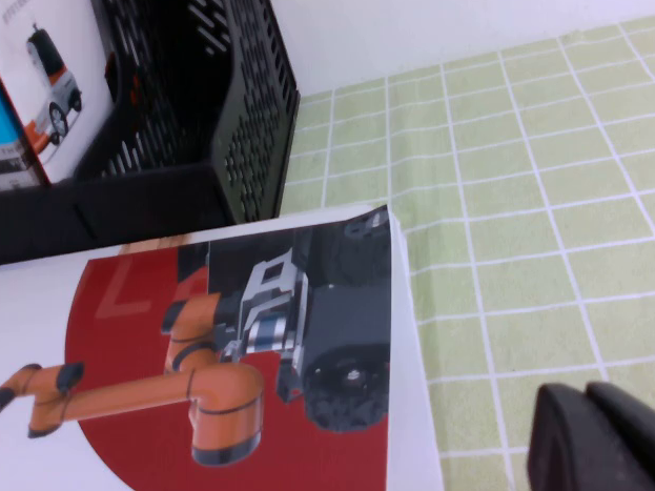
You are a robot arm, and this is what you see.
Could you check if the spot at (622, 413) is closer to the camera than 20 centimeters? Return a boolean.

true

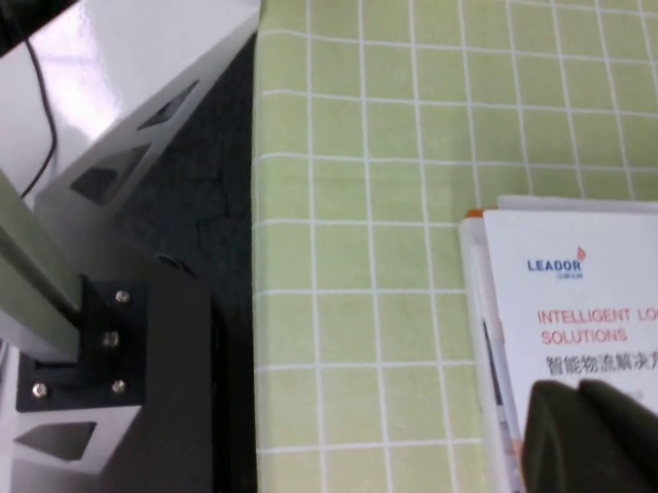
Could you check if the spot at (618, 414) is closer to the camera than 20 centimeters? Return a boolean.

true

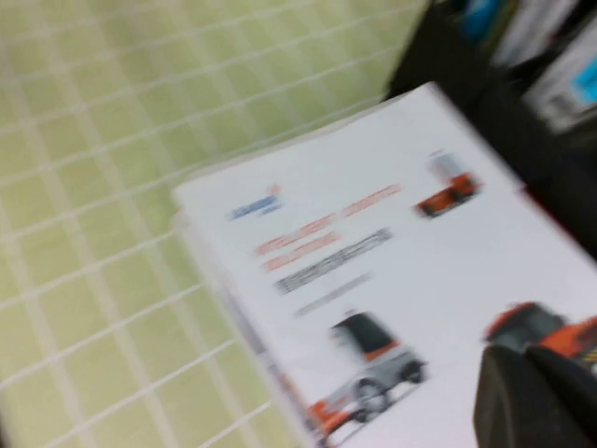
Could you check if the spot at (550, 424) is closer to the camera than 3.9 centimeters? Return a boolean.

false

